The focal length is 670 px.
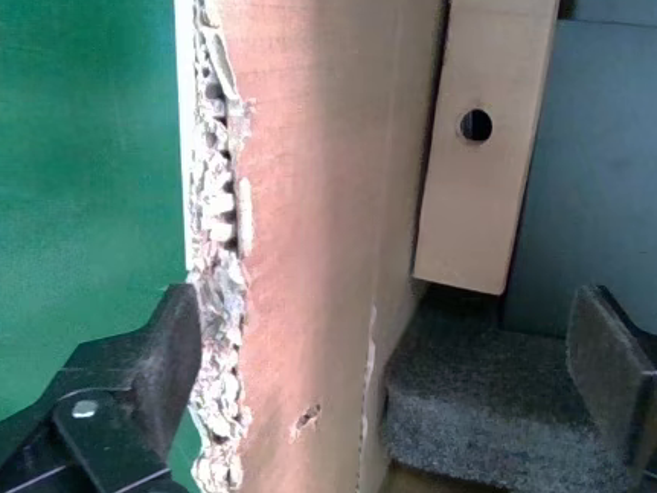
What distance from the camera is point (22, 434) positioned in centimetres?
10.7

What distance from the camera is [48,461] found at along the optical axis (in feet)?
0.340

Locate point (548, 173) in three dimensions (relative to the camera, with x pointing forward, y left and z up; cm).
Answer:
(35.5, -11.8, 3.9)

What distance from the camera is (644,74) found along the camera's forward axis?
1.052 ft

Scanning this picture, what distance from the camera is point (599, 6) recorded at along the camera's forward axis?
1.034 ft

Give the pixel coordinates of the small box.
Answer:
[490, 107]

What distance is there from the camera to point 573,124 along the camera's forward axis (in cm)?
34.1

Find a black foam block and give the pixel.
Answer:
(500, 408)

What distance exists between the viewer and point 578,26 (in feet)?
1.059

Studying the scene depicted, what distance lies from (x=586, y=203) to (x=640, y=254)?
0.041m

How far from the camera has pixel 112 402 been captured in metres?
0.115

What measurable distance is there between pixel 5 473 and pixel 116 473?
1.9cm

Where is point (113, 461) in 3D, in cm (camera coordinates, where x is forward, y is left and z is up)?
(9.8, 3.2, -3.2)

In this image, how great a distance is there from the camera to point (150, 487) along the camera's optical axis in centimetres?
9.2

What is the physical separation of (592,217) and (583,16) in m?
0.103
